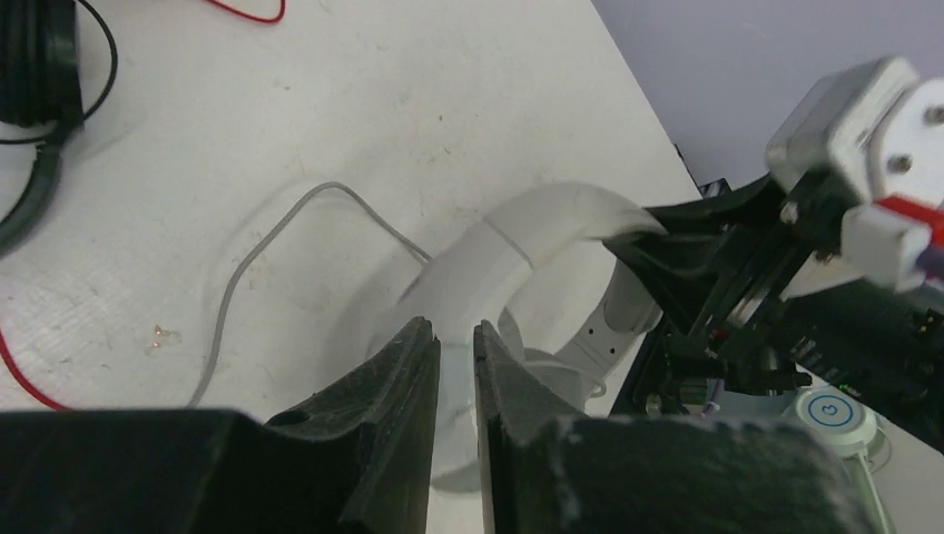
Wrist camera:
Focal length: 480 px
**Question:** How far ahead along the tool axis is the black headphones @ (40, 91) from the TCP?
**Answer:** roughly 117 millimetres

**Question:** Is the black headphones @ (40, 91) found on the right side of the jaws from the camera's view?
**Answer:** no

